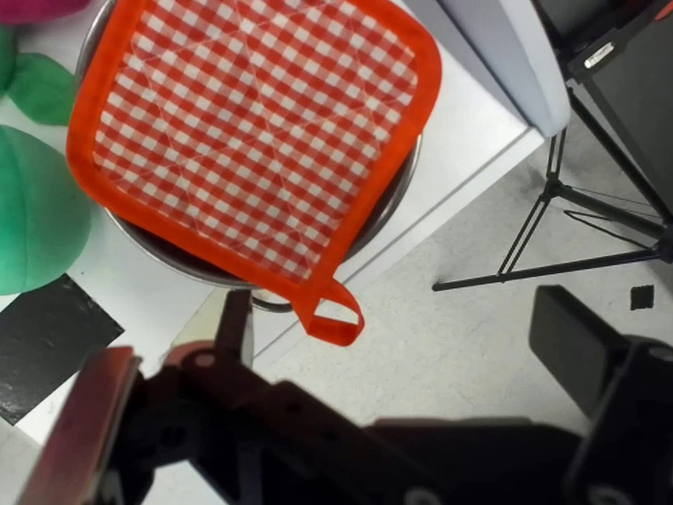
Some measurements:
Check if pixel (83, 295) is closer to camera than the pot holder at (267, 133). No
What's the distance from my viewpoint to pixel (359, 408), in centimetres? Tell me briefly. In camera coordinates, pixel (359, 408) has a depth of 137.0cm.
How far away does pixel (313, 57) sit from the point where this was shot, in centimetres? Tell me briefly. From the viewpoint of this photo, pixel (313, 57) is 17.3cm away.
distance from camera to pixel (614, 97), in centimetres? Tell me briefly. In camera coordinates, pixel (614, 97) has a depth of 37.8cm.
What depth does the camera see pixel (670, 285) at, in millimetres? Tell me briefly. From where the picture was taken, pixel (670, 285) is about 1371mm away.
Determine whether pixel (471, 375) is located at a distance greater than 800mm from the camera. Yes
